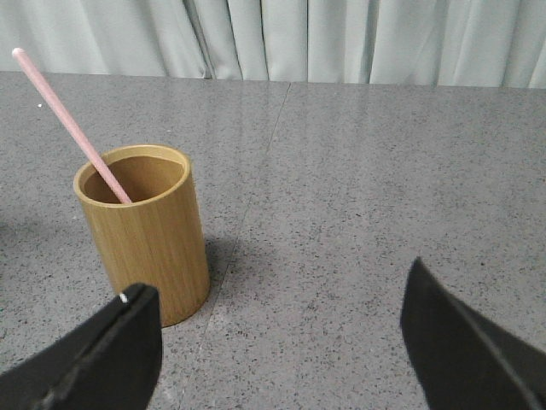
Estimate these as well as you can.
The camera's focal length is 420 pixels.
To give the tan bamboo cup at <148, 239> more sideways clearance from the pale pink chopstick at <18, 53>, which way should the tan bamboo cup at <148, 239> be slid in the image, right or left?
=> Right
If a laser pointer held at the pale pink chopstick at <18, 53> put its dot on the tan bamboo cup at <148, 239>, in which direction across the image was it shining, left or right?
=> Right
